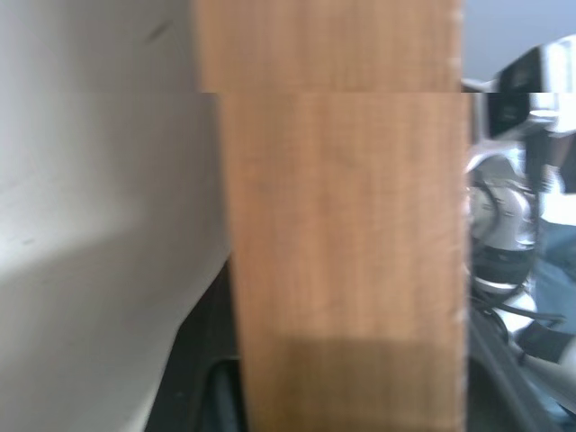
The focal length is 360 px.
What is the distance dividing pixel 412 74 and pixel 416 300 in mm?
34

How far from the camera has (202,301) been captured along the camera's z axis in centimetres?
7.1

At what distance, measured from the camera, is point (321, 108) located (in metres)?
0.05

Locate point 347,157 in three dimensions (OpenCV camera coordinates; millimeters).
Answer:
(9, -9, 53)

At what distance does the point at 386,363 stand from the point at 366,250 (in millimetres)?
19

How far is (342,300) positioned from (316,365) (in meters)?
0.01

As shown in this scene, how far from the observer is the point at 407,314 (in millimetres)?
55

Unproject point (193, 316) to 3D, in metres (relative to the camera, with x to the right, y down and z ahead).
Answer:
(-0.018, 0.019, 0.068)

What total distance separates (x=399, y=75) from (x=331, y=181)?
0.061 feet

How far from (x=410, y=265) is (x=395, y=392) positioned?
0.02 m

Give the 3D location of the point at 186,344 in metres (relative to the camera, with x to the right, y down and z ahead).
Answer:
(-0.018, 0.023, 0.064)

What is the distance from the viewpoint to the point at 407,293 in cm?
5.5

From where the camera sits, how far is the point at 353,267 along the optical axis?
0.05 meters

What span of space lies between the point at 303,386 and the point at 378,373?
0.01 m

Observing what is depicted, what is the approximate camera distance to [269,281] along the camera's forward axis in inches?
2.17

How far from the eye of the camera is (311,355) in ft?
0.18

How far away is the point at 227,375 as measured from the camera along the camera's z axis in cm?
6.2

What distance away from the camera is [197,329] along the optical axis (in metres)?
0.07
